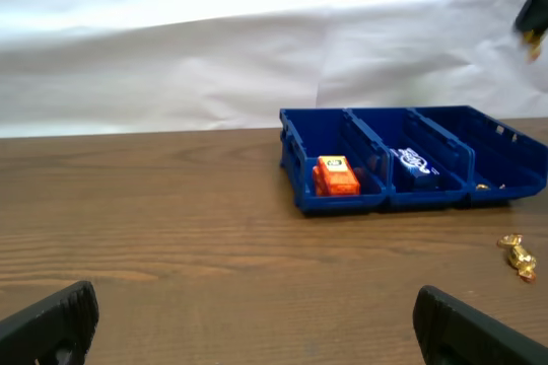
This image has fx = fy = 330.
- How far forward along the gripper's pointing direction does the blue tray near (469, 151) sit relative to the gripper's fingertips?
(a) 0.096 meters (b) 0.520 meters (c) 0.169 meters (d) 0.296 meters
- d
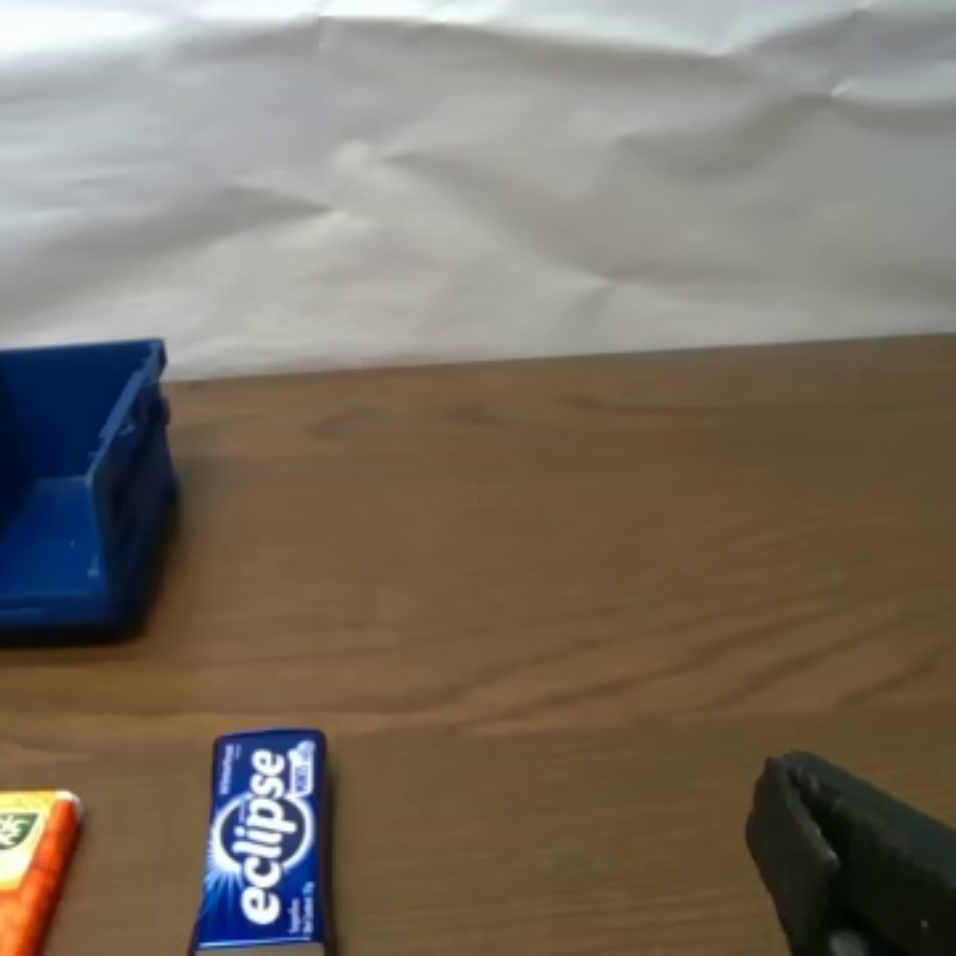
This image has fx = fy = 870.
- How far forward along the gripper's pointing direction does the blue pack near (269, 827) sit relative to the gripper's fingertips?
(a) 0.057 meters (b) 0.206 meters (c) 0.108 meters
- c
